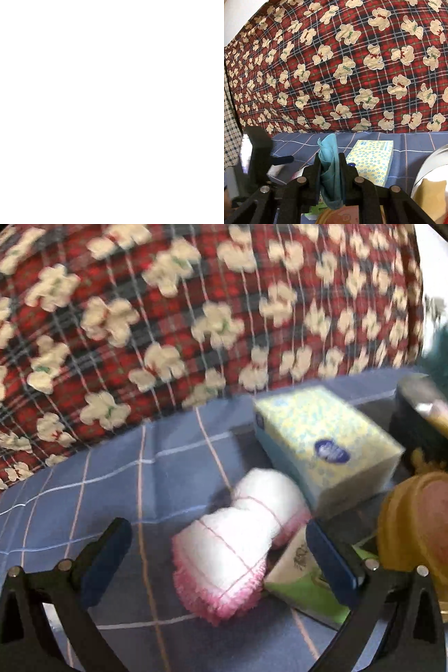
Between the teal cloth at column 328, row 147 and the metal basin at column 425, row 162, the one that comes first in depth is the teal cloth.
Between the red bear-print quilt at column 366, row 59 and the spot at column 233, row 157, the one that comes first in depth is the red bear-print quilt at column 366, row 59.
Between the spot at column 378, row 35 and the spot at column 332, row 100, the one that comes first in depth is the spot at column 378, row 35.
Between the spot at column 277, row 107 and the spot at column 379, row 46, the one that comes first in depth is the spot at column 379, row 46.
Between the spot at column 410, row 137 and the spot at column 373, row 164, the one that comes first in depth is the spot at column 373, row 164.
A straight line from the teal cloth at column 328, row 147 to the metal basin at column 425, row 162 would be 16.0cm long.
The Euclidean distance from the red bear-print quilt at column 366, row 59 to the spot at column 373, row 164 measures 27.5cm.
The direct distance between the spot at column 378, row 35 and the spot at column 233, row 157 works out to 124.5cm.
